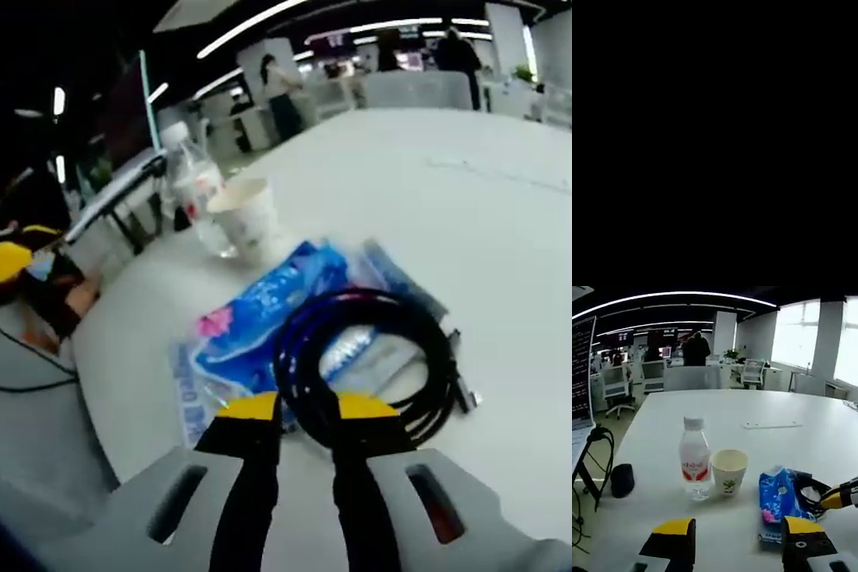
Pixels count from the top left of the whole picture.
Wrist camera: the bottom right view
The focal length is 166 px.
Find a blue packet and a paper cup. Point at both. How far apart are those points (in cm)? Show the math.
Blue packet: at (776, 495), depth ~ 32.0 cm
Paper cup: at (730, 473), depth ~ 29.2 cm
Gap in the image plane ~ 10.6 cm
Depth gap = 32.0 - 29.2 = 2.8 cm
Total distance = sqrt(gap in the image plane**2 + depth gap**2) = sqrt(10.6**2 + 2.8**2) = 11.0 cm
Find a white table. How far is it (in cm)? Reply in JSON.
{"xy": [780, 413], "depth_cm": 80.2}
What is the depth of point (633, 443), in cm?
45.9
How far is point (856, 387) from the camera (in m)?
2.108
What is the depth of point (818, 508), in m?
0.302
